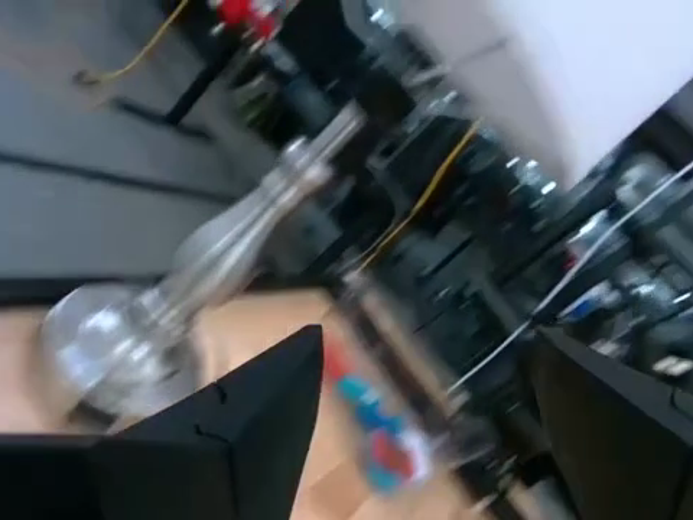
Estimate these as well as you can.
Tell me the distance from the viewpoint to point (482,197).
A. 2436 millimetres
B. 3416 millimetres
B
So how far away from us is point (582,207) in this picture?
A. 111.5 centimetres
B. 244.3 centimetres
A
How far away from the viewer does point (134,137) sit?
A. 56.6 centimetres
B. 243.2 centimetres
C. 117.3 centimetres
B
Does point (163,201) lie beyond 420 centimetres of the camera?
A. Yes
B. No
B
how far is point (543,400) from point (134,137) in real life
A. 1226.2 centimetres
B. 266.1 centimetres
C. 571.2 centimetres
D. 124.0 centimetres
B
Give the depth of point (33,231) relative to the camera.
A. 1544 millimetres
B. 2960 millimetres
A
